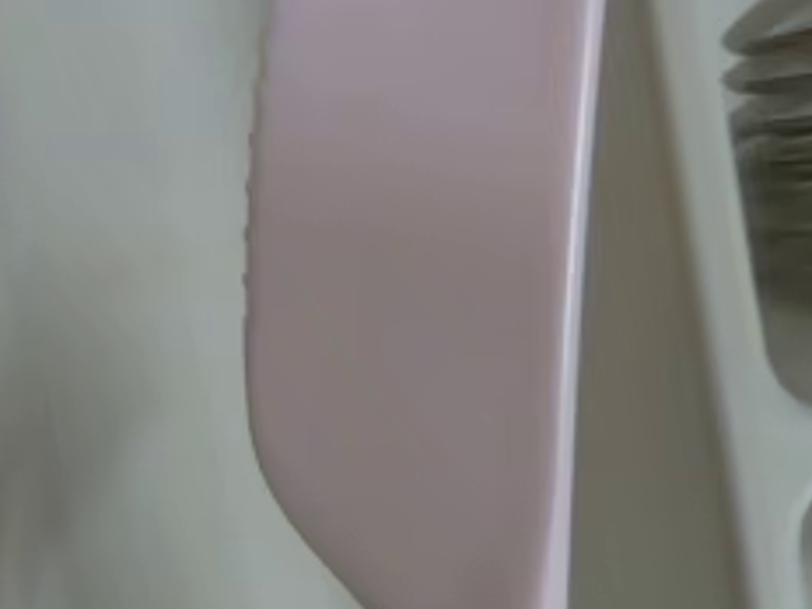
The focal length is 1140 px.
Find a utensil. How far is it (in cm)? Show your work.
Pixel: (418, 194)
Endpoints: (250, 412), (572, 427)
Size in the image = sqrt((572 - 250)^2 + (427 - 412)^2) = 322 px
Physical size: about 2.2 cm
Distance from the camera = focal length * physical size / size in the image = 1140 * 2.2 / 322 = 7.8 cm
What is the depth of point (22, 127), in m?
0.136
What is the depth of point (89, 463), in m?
0.138
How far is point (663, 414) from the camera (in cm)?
11.6
